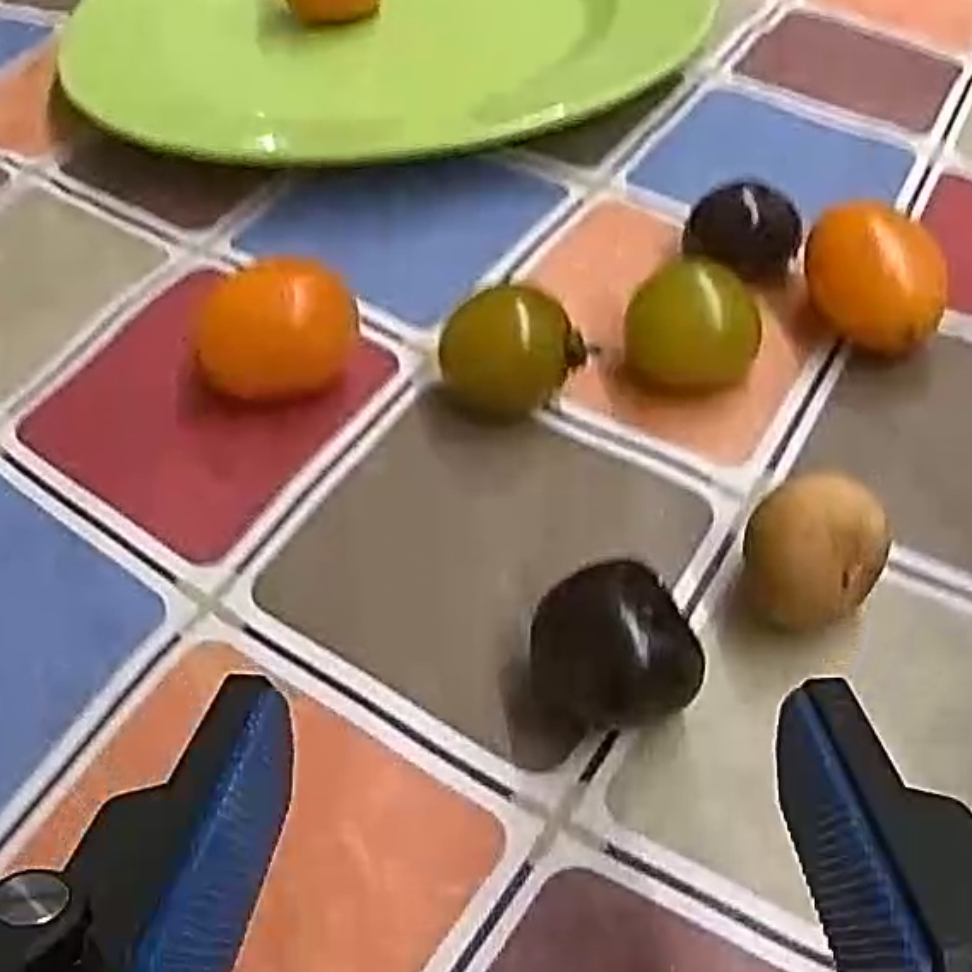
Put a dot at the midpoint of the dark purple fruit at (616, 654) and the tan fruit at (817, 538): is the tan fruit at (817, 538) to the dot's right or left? Right.
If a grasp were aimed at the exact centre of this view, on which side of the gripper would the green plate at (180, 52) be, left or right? Left.
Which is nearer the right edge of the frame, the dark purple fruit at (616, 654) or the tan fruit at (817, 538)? The tan fruit.
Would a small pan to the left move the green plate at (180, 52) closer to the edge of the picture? No.
